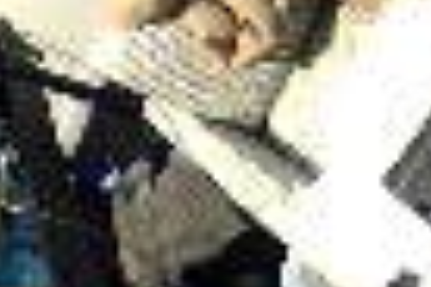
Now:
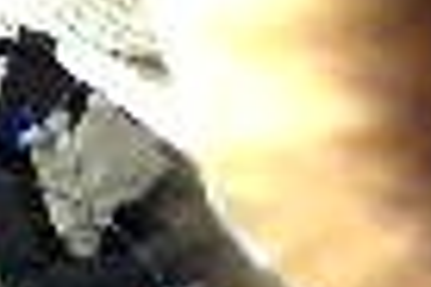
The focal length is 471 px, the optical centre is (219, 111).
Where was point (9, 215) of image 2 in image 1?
[83, 266]
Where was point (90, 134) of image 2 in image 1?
[169, 188]
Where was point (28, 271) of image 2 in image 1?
out of view
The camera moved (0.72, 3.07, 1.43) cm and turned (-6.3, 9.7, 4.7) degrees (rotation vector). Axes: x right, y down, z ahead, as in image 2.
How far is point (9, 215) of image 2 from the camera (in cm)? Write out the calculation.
In image 1: (83, 266)
Lens distortion: too large to triangulate
Depth: about 73.0 cm
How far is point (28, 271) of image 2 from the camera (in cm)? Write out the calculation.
In image 1: out of view, so can't triangulate
Depth: about 66.1 cm
